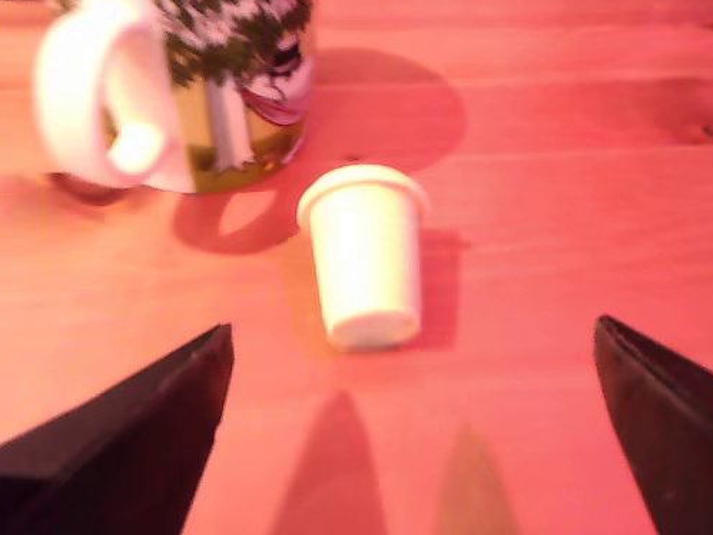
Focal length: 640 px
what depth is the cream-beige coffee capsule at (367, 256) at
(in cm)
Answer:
16.0 cm
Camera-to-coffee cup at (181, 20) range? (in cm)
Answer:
16.1 cm
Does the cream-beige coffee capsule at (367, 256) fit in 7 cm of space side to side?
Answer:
yes
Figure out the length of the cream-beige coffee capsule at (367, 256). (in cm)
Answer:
4.9 cm
